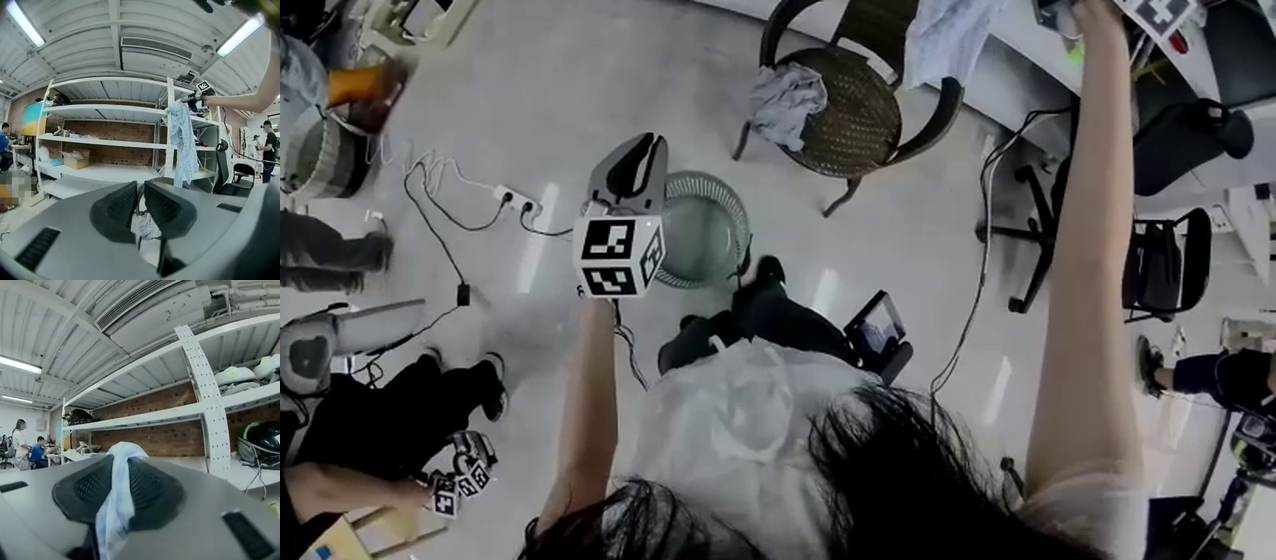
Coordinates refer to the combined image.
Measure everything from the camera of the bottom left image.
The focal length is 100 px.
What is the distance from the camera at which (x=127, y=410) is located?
60.94 inches

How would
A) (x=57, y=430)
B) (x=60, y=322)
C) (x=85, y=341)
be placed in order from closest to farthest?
1. (x=60, y=322)
2. (x=85, y=341)
3. (x=57, y=430)

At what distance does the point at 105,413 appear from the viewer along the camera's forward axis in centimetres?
180.6

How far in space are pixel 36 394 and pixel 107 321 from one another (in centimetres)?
434.8

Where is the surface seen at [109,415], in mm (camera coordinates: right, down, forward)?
(-541, -73, 1748)

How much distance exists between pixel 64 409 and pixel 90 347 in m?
1.290

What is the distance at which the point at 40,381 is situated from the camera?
149.2 cm

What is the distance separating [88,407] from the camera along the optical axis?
6.007 feet

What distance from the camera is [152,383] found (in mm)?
1146

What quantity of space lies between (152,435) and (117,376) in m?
0.857

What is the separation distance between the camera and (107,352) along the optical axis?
1.664 meters

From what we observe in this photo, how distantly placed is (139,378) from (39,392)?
434.4 cm

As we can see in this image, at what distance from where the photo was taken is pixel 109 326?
93.0 centimetres

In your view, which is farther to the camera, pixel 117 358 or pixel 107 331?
pixel 117 358

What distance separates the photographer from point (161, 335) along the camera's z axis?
113.4 cm

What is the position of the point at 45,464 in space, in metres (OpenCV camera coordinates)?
(-2.448, 1.299, 1.895)

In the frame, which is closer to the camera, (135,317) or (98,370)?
(135,317)
